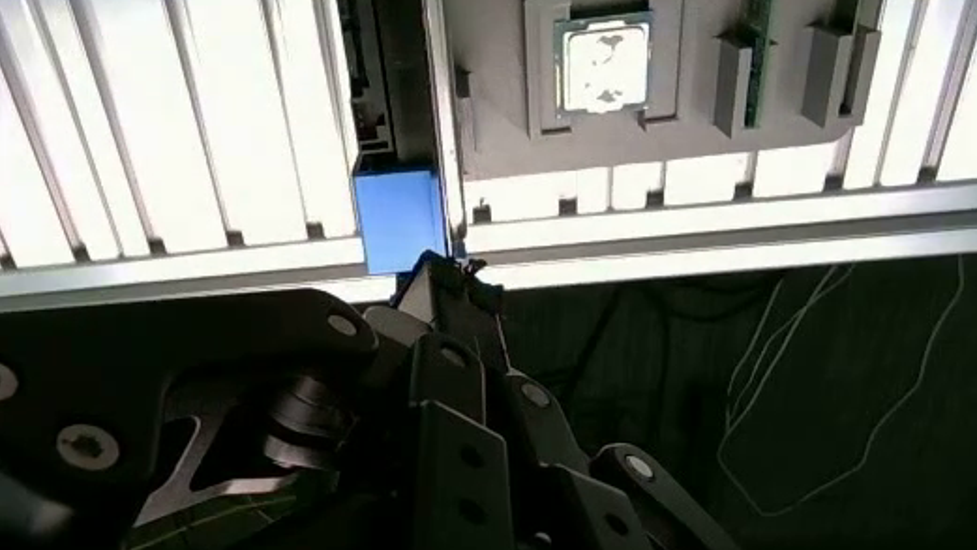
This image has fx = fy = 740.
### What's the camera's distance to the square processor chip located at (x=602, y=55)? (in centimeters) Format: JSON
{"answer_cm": 28.6}

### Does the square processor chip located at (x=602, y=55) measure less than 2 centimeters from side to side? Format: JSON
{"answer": false}

